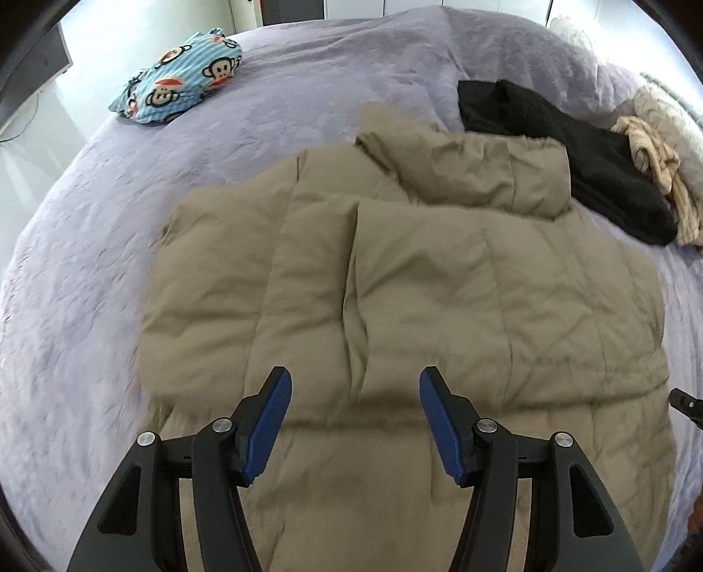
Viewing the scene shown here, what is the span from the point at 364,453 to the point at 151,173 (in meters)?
0.439

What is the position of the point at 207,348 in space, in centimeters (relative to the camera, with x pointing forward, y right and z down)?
(13.9, -8.3, 3.5)

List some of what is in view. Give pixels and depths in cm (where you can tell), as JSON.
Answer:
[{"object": "bed", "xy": [78, 282]}, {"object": "black garment", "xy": [606, 169]}, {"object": "tan puffer jacket", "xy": [397, 282], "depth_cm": 16.2}]

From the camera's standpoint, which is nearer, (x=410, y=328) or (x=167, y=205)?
(x=410, y=328)

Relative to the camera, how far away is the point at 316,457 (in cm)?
12.9

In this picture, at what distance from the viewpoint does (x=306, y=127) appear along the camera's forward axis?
33.6 cm

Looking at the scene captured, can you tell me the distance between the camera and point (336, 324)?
15.6cm

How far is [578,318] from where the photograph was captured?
0.146 metres

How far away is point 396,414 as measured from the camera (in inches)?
5.51

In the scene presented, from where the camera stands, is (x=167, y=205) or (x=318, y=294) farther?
(x=167, y=205)

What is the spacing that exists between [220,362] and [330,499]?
0.099 metres

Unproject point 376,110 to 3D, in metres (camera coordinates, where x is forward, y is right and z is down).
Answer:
(0.238, 0.024, -0.179)

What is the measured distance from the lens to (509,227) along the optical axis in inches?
7.22

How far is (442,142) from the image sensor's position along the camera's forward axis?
205mm

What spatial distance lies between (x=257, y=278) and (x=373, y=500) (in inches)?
5.78

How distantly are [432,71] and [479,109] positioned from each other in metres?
0.211

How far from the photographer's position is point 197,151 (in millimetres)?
316

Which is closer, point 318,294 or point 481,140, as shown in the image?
point 318,294
